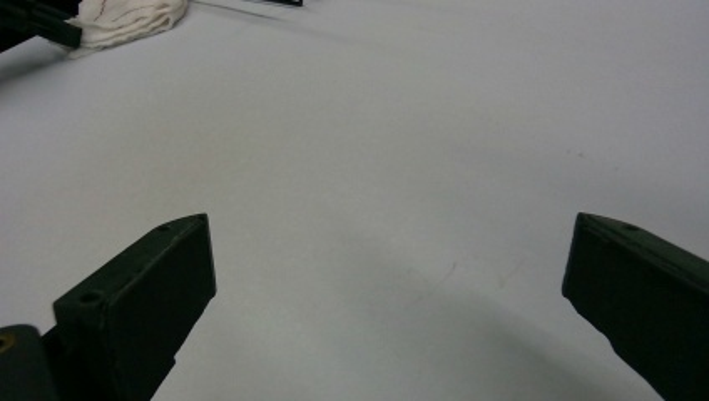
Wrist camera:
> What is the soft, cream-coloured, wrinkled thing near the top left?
A piece of cloth
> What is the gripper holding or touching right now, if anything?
The gripper isn't holding anything.
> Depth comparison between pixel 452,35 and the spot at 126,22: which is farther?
the spot at 126,22
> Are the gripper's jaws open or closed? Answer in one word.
Open
